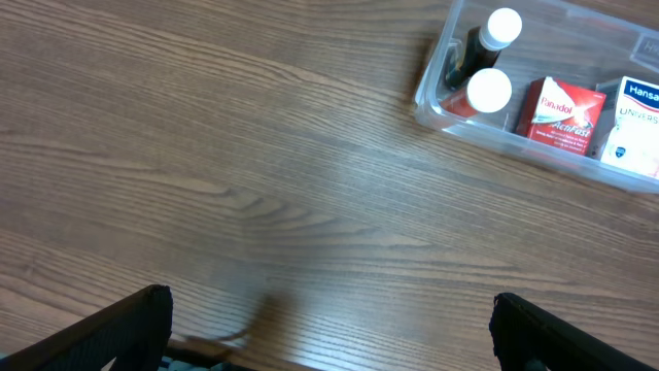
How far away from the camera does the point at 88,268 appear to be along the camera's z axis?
0.399m

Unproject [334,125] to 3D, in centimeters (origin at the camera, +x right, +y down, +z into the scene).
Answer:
(0.4, -7.3, 40.1)

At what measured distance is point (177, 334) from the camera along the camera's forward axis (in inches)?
15.79

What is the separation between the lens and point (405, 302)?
15.88 inches

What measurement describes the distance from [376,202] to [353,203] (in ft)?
0.089

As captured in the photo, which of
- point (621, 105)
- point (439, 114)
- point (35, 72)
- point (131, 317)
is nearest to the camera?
point (131, 317)

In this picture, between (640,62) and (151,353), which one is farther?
(640,62)

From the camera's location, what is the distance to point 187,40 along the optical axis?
1.308ft

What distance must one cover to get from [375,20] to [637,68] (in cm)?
31.3

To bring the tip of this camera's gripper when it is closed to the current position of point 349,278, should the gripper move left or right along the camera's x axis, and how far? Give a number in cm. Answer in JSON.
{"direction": "right", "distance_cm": 2.4}

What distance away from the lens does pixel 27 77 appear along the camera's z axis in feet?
1.303

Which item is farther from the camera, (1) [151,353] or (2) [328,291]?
(2) [328,291]

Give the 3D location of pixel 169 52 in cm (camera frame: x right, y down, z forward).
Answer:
(-19.4, -16.1, 39.8)

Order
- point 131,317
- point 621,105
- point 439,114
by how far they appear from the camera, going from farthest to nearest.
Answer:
point 621,105 > point 439,114 > point 131,317

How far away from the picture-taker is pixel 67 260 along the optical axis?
399 mm

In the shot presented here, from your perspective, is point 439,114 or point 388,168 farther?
point 388,168

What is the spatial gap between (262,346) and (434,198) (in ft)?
0.899

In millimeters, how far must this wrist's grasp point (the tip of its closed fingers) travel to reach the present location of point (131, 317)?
49

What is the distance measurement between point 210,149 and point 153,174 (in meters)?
0.074

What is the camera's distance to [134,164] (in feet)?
1.309

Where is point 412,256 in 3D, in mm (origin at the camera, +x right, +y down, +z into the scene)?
(98, 84, 403)

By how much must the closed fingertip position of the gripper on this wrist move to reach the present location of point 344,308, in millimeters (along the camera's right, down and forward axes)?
(17, 113, 307)

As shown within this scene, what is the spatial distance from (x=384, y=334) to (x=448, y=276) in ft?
0.342

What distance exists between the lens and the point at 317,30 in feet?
1.311

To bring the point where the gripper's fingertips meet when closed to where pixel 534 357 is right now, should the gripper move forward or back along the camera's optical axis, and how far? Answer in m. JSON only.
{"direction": "back", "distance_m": 0.018}

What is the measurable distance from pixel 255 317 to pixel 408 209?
225 millimetres

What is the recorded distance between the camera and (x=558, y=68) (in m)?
0.401
